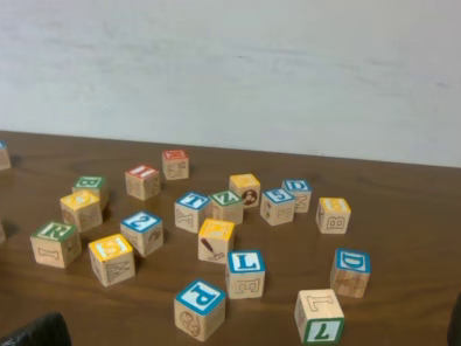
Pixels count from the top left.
**Question:** If the block at (202,298) were slid straight toward the yellow-faced cube at (111,250), would it move right or left across the image?
**Answer:** left

**Question:** After img = np.fliplr(img), which side of the yellow-faced cube at (111,250) is the block at (202,298) on, left or right?
**Answer:** left

